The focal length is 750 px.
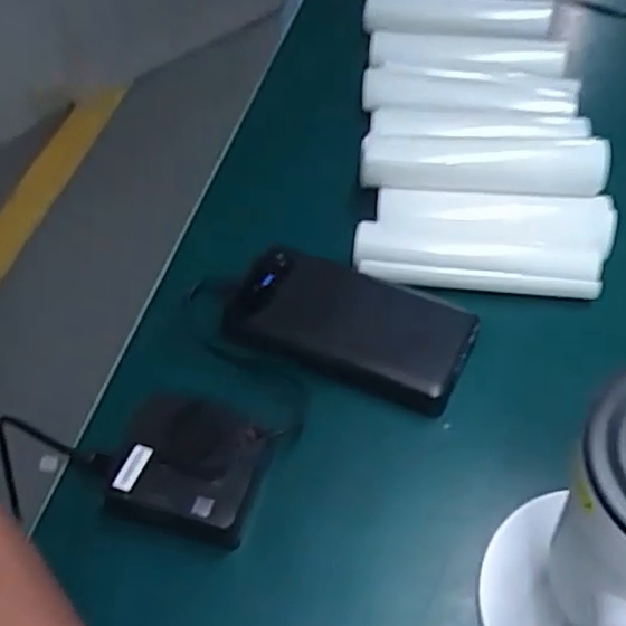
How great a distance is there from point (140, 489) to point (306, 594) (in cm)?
10.7

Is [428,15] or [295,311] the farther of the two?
[428,15]

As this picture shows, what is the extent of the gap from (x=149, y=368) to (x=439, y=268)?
0.203 m

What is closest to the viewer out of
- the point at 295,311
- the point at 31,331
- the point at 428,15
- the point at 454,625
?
the point at 454,625

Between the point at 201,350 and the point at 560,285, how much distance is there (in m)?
0.242

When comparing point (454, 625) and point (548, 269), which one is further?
point (548, 269)

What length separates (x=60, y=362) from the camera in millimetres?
1212

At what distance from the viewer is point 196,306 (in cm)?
50.8

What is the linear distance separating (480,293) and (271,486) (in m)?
0.194

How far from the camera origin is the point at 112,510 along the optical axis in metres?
0.424

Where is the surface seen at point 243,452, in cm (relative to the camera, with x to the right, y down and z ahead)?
(-3.8, 7.7, 41.3)

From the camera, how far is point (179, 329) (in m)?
0.500

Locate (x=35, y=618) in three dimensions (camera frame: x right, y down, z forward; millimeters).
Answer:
(-119, 131, 323)

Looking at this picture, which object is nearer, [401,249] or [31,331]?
[401,249]

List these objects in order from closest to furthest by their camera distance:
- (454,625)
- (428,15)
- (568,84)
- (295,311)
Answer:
(454,625) < (295,311) < (568,84) < (428,15)

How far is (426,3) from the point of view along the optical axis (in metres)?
0.665

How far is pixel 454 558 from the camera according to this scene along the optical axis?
0.409m

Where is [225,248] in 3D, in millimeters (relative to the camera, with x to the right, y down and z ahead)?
(-66, -48, 567)

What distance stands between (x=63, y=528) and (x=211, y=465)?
0.301 feet

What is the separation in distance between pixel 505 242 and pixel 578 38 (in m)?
0.316

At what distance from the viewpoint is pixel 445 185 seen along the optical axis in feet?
1.710

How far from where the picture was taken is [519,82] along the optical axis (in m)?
0.599

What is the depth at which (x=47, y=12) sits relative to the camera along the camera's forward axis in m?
1.835
